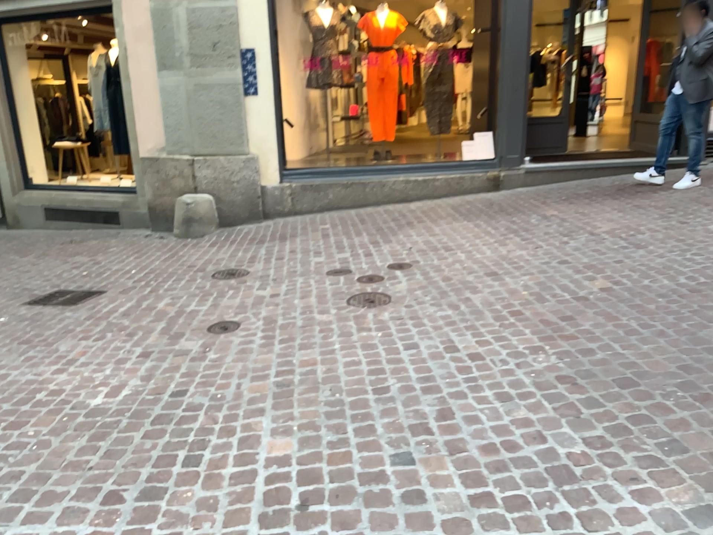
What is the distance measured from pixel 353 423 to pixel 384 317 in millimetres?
1166

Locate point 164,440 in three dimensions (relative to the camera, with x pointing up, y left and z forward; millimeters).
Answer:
(-696, 751, 2404)

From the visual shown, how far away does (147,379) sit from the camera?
117 inches

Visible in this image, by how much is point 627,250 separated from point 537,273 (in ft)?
2.58

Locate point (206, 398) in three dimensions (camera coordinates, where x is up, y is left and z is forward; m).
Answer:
(-0.60, 0.66, 2.73)

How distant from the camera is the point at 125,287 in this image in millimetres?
4617

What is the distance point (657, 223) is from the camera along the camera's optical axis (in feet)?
16.1

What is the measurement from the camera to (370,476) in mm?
2078

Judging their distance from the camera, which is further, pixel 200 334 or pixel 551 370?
pixel 200 334

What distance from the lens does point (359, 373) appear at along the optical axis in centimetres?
285

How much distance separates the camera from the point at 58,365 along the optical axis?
3227 mm

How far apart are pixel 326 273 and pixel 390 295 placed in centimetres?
76

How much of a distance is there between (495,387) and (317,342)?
1047mm

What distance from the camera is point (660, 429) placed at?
2199 mm

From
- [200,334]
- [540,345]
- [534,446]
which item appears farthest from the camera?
[200,334]

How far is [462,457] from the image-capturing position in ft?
7.04

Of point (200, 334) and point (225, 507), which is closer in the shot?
point (225, 507)

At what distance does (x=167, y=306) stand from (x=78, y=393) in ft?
4.08

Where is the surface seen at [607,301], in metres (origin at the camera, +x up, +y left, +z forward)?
(-0.19, -1.48, 3.44)

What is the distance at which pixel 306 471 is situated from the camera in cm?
214

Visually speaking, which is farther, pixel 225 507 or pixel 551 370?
pixel 551 370

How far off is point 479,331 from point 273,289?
63.9 inches

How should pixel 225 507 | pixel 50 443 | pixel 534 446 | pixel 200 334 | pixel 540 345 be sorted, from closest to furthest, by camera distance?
1. pixel 225 507
2. pixel 534 446
3. pixel 50 443
4. pixel 540 345
5. pixel 200 334
